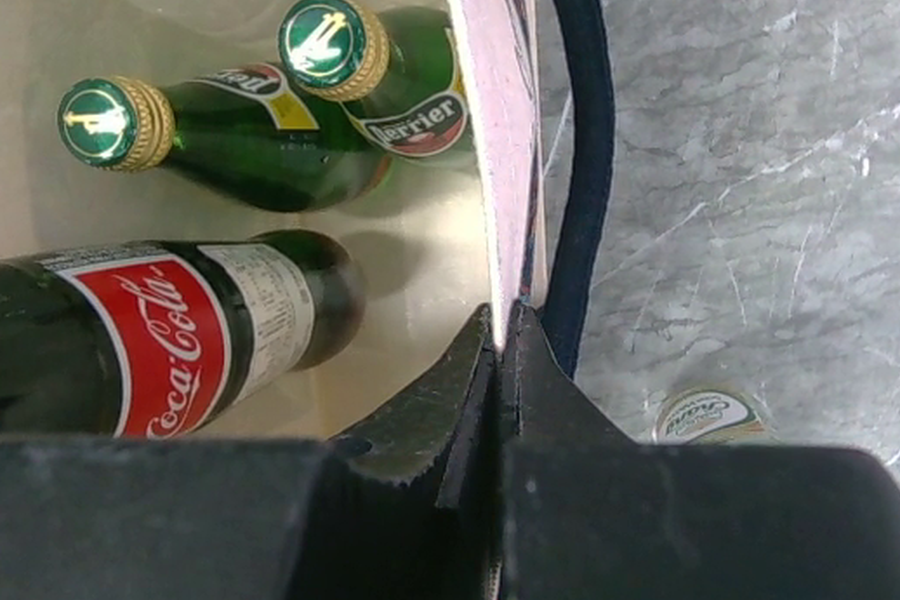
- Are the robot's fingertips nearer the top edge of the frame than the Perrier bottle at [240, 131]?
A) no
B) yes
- A
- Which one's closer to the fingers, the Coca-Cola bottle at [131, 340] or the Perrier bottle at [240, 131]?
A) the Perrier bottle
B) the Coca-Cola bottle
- B
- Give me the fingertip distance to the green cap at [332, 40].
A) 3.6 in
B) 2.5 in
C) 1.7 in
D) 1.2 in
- A
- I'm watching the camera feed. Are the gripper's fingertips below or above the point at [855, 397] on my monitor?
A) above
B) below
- A
